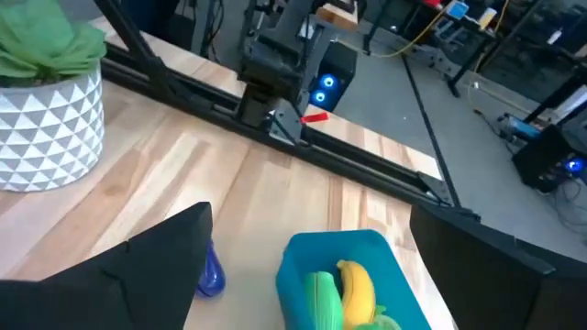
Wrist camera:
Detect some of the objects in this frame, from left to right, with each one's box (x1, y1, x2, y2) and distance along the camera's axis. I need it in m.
potted green succulent: [0, 0, 105, 192]; 0.256 m
blue glossy object: [196, 241, 226, 298]; 0.283 m
teal plastic bin: [276, 230, 430, 330]; 0.337 m
black computer tower: [310, 42, 357, 112]; 1.882 m
yellow toy banana: [337, 260, 375, 330]; 0.311 m
blue glossy object: [508, 115, 541, 140]; 3.534 m
black computer tower: [512, 125, 587, 192]; 2.812 m

